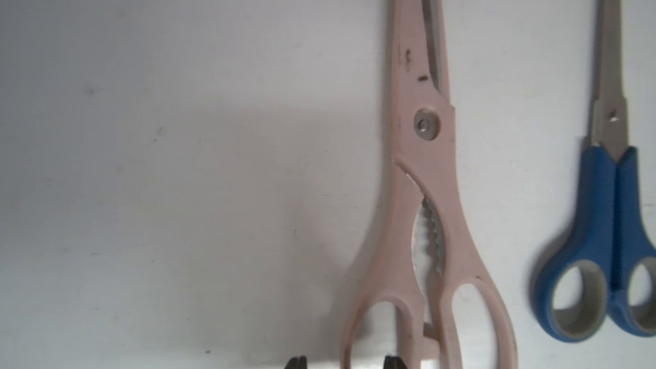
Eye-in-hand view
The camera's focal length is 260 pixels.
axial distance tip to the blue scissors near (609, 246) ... 3 cm.
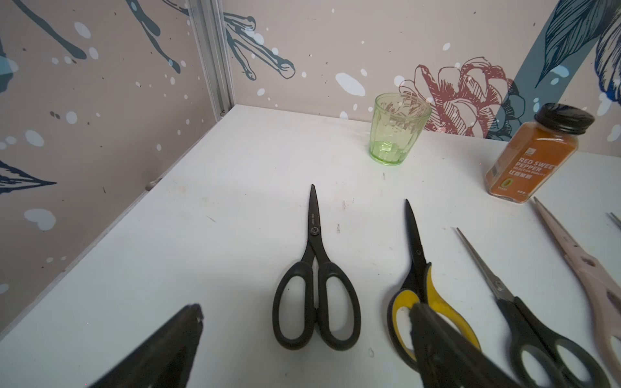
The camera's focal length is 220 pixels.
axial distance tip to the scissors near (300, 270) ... 9 cm.
